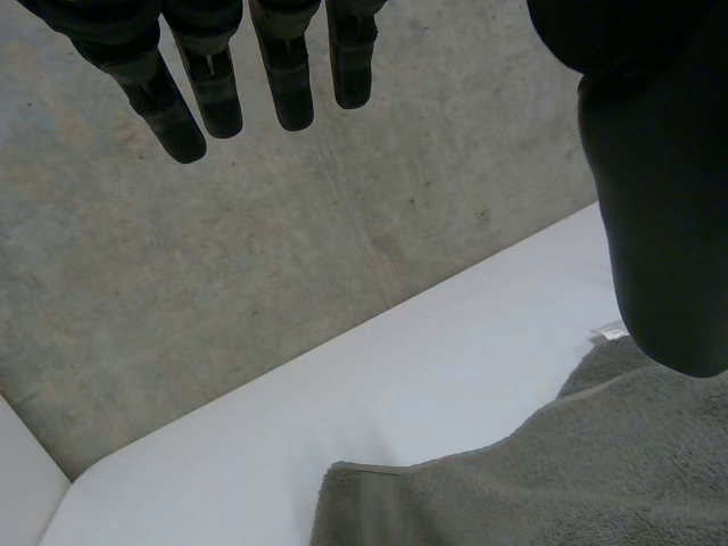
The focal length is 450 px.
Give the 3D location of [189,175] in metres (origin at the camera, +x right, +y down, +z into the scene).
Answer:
(-0.251, -0.144, 0.637)

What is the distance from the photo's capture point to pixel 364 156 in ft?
2.305

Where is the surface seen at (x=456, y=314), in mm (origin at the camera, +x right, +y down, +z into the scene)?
(134, 55, 654)

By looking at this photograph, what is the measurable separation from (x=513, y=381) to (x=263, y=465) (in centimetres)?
29.7

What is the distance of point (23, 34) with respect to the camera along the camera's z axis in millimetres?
550

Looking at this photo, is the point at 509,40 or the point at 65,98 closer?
the point at 65,98

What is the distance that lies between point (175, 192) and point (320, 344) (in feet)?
1.060

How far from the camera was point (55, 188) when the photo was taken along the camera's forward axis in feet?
1.947

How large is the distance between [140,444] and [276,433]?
0.267 meters

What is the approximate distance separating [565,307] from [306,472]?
0.362 meters

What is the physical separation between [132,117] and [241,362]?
0.390 metres

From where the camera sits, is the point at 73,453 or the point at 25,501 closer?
the point at 25,501

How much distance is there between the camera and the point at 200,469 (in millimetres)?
553

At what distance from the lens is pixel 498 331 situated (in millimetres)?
567

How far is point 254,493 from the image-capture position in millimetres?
476

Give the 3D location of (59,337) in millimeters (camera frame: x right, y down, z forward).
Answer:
(-437, 87, 633)

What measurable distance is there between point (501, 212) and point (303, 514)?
0.585 meters

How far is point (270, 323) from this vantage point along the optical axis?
715 mm

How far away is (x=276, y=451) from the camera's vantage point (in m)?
0.527

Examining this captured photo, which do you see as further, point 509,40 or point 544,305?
point 509,40

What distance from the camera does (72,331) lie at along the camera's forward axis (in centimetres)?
63.7
